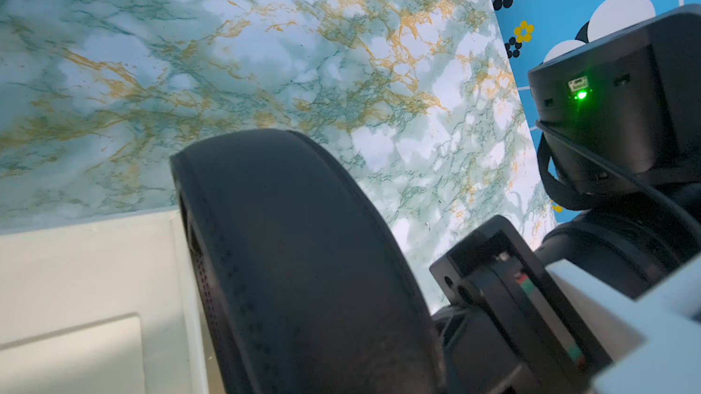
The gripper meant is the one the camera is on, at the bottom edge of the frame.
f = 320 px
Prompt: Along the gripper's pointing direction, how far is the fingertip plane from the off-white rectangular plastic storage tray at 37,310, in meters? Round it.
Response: Roughly 0.05 m ahead of the tips.

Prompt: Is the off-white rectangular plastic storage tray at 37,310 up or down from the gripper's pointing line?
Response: It's down.

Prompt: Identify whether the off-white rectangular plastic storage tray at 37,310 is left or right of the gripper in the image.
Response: left

